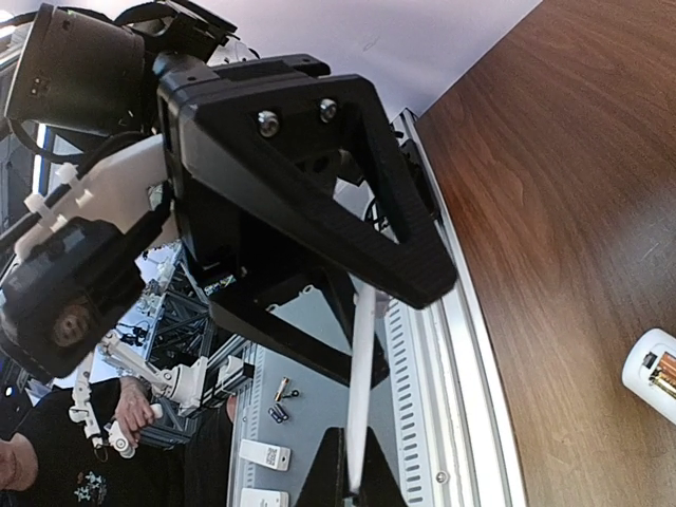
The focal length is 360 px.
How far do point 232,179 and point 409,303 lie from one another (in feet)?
0.171

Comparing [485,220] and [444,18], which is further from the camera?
[444,18]

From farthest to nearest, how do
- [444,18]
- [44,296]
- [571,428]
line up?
[444,18], [571,428], [44,296]

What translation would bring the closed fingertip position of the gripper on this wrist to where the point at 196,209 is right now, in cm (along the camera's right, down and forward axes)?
(-5.0, -6.8, 2.0)

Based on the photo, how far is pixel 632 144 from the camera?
24.8cm

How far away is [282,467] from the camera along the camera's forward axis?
0.449 metres

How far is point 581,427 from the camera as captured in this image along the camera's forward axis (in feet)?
0.657

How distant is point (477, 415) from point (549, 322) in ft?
0.336

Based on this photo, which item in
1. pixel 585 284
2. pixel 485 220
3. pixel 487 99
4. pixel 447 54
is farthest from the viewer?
pixel 447 54

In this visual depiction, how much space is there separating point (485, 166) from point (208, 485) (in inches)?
35.88

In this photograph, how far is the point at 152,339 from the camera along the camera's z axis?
10.011 ft

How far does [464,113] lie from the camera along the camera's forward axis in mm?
496

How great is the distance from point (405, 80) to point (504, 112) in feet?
0.797

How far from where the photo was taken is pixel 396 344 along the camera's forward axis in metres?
0.405

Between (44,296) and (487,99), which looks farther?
(487,99)

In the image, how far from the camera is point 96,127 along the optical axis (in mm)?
131

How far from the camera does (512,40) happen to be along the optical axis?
18.31 inches

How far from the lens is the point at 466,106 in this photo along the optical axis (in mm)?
499

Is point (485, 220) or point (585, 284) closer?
point (585, 284)

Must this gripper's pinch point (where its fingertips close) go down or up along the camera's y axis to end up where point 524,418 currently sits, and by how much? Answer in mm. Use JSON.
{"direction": "down", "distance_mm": 81}

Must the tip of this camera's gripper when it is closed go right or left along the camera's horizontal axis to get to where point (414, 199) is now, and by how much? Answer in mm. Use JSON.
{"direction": "right", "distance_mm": 18}

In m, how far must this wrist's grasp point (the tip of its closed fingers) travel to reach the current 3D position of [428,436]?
0.261

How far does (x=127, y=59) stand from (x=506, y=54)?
0.541 metres

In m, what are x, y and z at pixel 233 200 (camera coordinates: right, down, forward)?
(-0.028, -0.013, 0.088)

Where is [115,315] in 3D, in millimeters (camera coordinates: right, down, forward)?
(-79, 22, 106)

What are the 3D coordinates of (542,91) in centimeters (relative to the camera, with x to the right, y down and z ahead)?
(25.1, -20.1, 37.3)

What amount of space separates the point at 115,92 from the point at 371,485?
0.172 m
